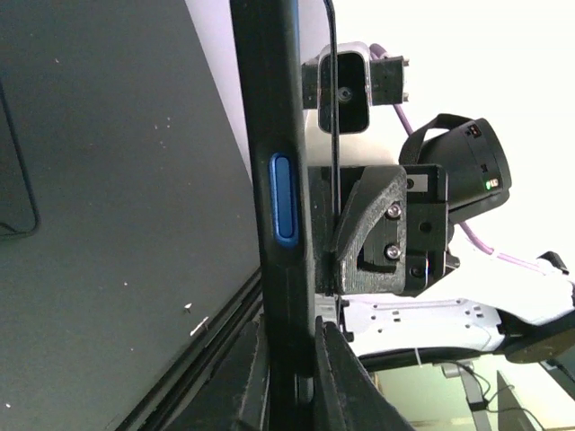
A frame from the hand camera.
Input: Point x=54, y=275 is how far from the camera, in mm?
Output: 272 millimetres
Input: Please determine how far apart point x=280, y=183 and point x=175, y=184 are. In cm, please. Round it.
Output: 42 centimetres
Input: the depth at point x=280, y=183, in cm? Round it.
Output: 7 centimetres
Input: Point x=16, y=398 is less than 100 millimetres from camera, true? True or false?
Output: False
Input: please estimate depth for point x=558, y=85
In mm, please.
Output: 617 millimetres
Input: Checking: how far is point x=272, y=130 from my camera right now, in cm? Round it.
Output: 7 centimetres
